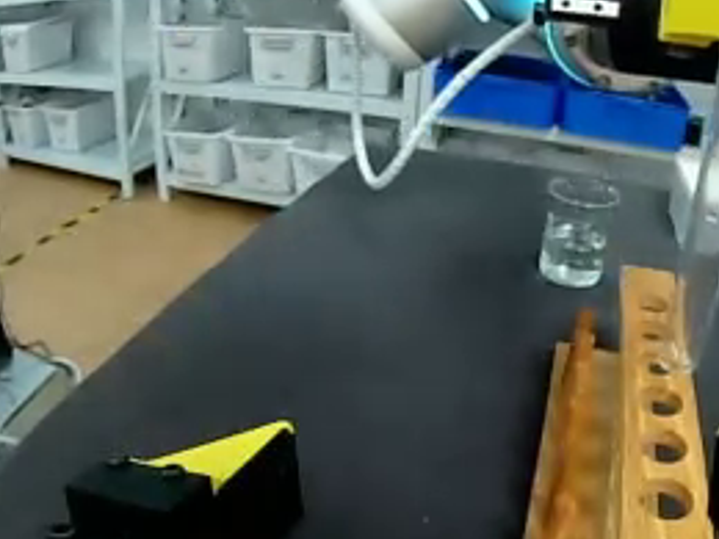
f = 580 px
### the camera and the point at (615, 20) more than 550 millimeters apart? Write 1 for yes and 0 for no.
0

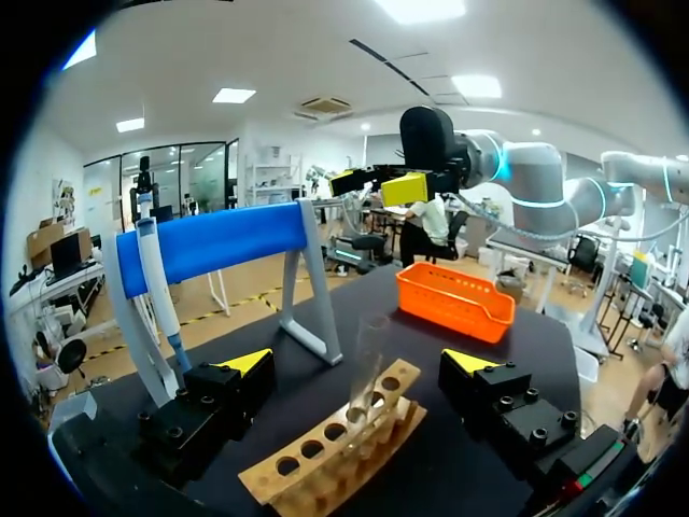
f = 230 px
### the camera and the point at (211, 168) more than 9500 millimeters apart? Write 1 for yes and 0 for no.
0

